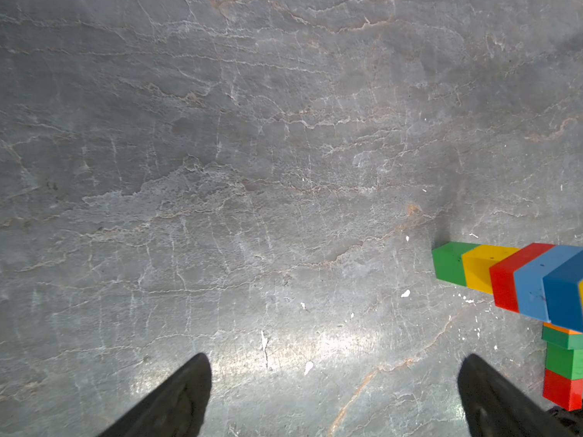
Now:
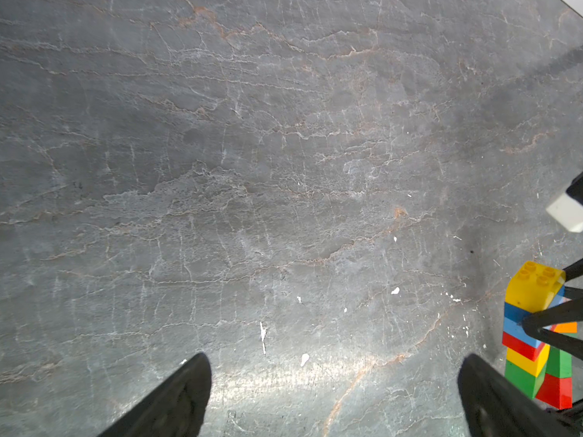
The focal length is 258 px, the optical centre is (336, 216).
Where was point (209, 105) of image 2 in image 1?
[200, 90]
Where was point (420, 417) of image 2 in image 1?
[427, 420]
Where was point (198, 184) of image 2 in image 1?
[190, 181]
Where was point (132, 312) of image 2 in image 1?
[122, 325]
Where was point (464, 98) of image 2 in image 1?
[489, 78]
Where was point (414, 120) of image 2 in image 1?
[433, 104]
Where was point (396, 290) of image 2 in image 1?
[407, 293]
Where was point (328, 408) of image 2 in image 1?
[332, 415]
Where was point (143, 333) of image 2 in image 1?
[134, 346]
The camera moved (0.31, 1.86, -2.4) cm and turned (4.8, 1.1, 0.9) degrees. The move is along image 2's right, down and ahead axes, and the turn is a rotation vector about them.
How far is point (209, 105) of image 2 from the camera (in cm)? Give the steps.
Match in image 1: (200, 90)
Lens distortion: small, but non-square pixels can throw off triangulation
Estimated depth: about 21.6 cm
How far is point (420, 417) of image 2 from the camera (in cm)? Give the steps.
Match in image 1: (427, 420)
Lens distortion: small, but non-square pixels can throw off triangulation
Estimated depth: about 28.8 cm
